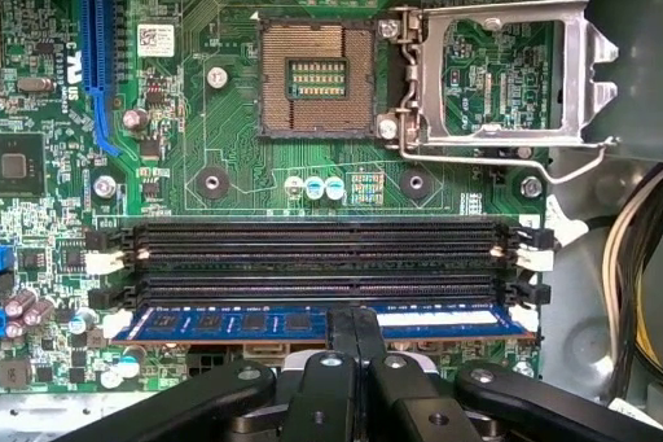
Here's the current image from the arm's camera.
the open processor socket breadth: 0.04 metres
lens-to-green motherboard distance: 0.19 metres
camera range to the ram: 0.17 metres
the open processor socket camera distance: 0.18 metres
